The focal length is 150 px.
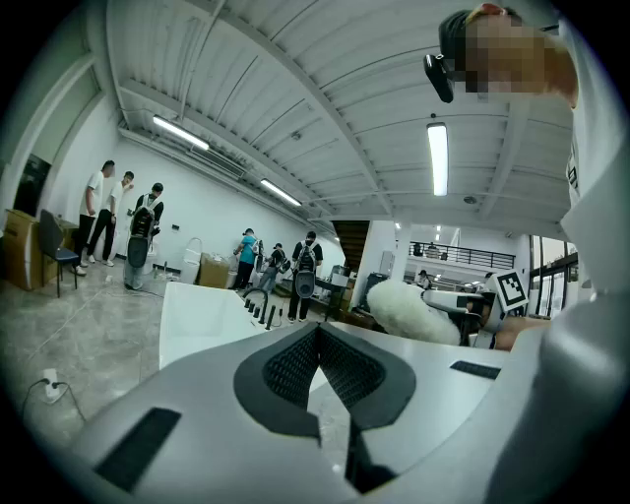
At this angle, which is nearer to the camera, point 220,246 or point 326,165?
point 326,165

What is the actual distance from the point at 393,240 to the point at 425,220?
2.84 metres

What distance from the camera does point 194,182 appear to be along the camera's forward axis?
2.78m

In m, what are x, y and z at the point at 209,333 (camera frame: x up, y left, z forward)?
(-0.824, 1.089, 1.229)

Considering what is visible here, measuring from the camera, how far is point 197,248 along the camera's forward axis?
113.20 inches

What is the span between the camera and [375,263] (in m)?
4.25

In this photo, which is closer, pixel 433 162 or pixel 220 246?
pixel 433 162

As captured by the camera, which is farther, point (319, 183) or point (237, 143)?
point (319, 183)

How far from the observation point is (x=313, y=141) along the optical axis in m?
1.97

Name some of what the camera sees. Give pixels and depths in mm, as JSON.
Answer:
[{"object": "duster", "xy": [413, 310], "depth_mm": 184}, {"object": "tub", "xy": [202, 316], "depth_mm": 1239}]

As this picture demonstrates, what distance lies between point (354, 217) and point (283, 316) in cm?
302.7

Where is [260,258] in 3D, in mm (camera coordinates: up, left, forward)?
(-139, 1369, 3560)

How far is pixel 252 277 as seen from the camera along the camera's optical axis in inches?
165.04

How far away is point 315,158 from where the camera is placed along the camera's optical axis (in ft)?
7.79

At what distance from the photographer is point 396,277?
292.8 cm

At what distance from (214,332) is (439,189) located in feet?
10.70

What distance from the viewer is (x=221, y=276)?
2.95 metres

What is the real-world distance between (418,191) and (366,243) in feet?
5.95
